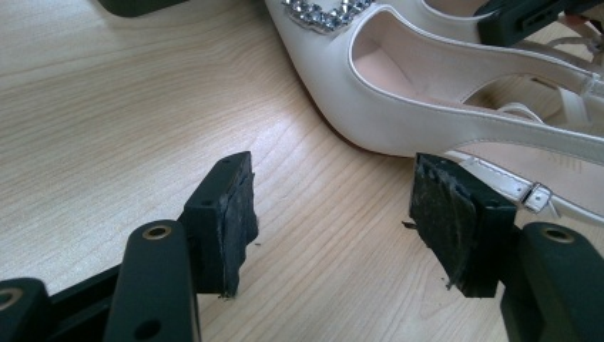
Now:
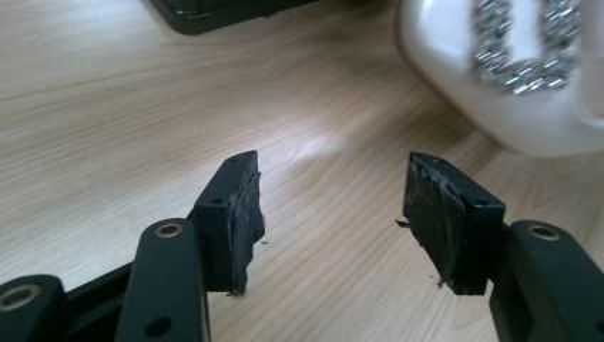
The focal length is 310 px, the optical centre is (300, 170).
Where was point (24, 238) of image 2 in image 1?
out of view
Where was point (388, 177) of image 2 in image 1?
[352, 164]
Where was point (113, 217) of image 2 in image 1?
[39, 225]
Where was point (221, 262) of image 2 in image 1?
on the gripper
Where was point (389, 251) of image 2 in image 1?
[352, 243]
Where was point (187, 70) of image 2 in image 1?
[126, 57]
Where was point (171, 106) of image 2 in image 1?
[108, 98]
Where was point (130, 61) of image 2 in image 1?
[58, 49]
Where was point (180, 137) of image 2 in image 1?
[118, 132]
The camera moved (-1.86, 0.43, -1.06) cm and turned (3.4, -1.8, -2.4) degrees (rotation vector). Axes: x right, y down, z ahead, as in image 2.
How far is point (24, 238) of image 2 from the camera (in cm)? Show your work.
Same point in image 1: out of view, so can't triangulate
Estimated depth ≈ 11.9 cm
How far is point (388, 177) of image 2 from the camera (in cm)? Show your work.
Same point in image 1: (352, 164)
Lens distortion: small
Without the rotation = (352, 164) rotated by (-3.4, 1.8, 2.4) degrees = (362, 185)
Parallax in x = 362 − 388 = -26 px
Pixels from centre = 362 − 300 = 62 px
Depth = (focal length × move right − pixels from centre × move ahead) / parallax = (310 × (-1.86) − 62 × (-1.06)) / (-26) = (-576.6 − (-65.72)) / (-26) = -510.88 / (-26) = 19.6 cm
